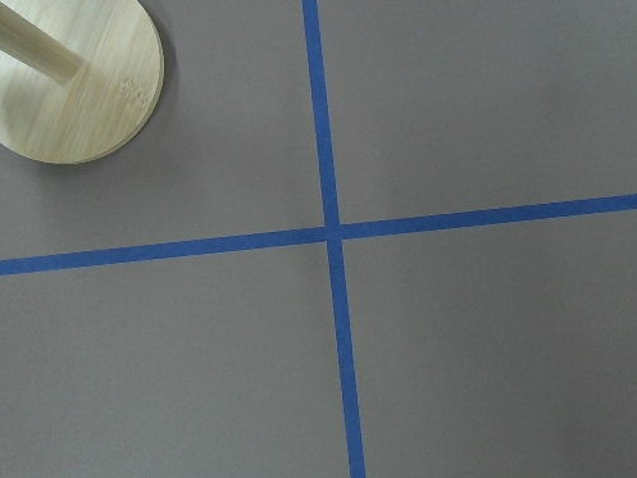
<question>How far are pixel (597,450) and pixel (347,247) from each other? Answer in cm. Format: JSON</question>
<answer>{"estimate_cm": 21.0}</answer>
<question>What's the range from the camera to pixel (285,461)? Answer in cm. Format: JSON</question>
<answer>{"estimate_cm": 39.5}</answer>
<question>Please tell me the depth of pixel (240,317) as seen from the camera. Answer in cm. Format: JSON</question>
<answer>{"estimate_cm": 39.6}</answer>
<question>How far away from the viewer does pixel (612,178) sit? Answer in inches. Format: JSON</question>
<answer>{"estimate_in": 15.1}</answer>
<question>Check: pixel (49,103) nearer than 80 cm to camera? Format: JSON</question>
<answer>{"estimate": true}</answer>
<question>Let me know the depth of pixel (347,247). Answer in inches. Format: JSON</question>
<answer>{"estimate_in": 15.5}</answer>
